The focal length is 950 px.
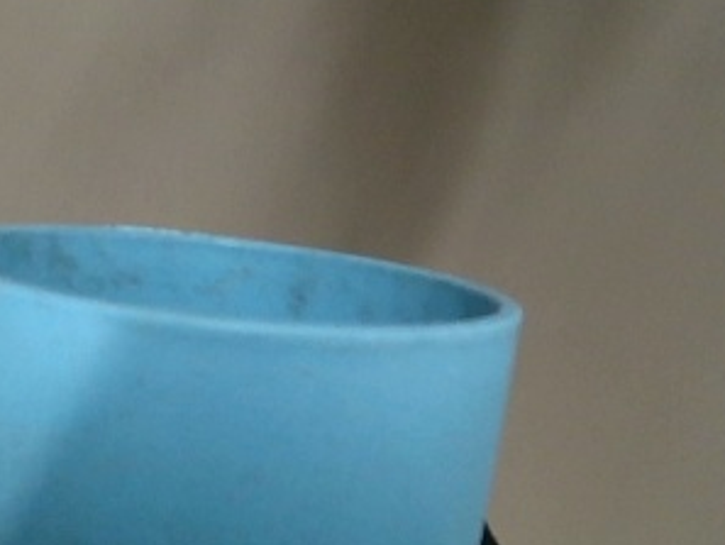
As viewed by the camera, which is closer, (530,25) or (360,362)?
(360,362)

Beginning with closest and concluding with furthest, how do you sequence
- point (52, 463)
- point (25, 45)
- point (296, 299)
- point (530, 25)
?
point (52, 463) → point (296, 299) → point (25, 45) → point (530, 25)

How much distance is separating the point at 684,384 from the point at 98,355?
17.24 inches

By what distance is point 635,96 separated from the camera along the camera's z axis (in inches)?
18.16

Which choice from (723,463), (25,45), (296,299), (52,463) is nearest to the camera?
(52,463)

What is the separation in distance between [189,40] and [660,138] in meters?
0.229

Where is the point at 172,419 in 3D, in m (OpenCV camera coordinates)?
(-0.018, 0.014, 0.088)

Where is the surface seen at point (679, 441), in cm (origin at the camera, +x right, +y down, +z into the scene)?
(15.4, 8.2, 48.6)

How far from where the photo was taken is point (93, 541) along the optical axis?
0.091 m

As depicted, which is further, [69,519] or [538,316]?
[538,316]

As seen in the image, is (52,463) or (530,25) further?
(530,25)

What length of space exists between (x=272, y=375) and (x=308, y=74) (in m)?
0.363

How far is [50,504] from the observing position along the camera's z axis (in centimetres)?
9.2

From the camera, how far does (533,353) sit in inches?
18.50

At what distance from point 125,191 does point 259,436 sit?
360 mm

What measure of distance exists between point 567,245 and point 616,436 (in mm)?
97

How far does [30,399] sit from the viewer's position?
0.294 ft

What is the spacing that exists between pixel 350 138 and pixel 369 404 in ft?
1.169

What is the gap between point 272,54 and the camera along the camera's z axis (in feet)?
1.423

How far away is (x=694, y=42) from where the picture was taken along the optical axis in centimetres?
46.2

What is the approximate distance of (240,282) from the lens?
159 mm

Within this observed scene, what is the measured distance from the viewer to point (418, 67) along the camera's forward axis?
1.458ft

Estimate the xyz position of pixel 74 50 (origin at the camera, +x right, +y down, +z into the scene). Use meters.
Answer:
(-0.133, -0.102, 0.420)
